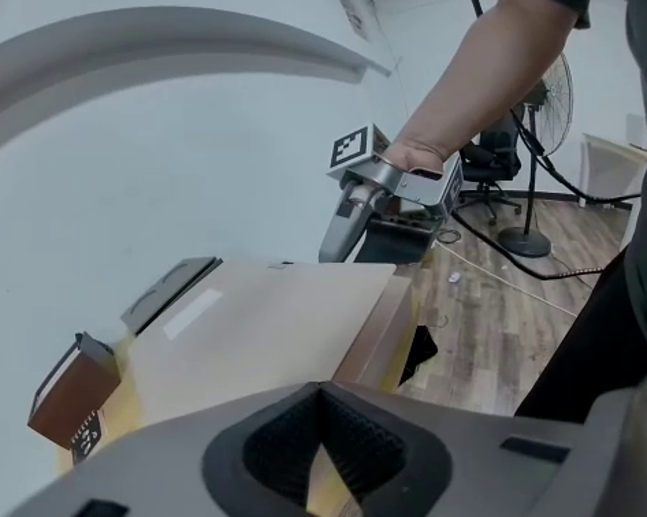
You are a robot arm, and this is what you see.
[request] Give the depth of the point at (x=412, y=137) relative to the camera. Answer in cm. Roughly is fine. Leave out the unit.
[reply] 22
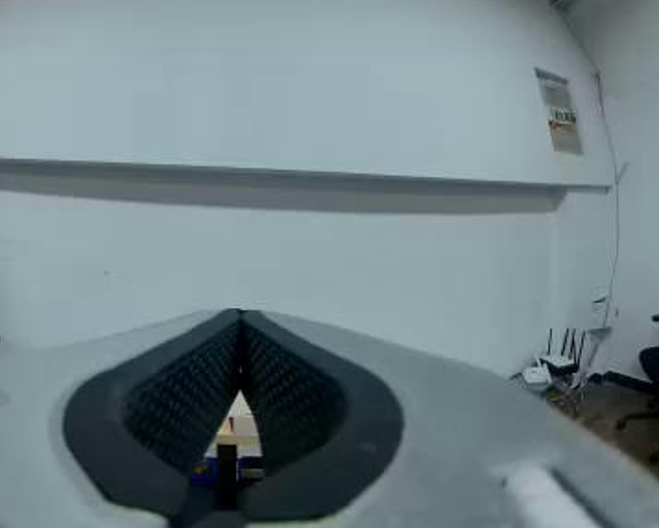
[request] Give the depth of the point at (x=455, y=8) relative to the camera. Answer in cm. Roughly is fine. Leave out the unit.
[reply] 122
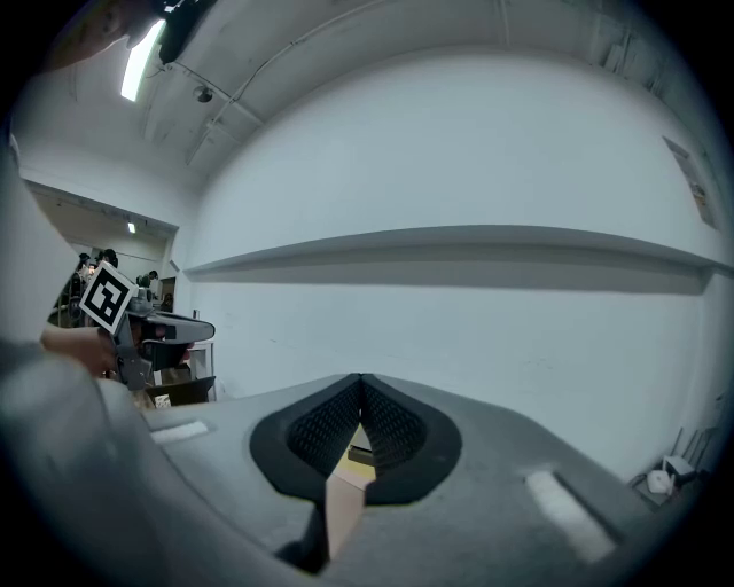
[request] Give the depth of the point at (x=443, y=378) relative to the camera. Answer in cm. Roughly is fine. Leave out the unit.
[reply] 55
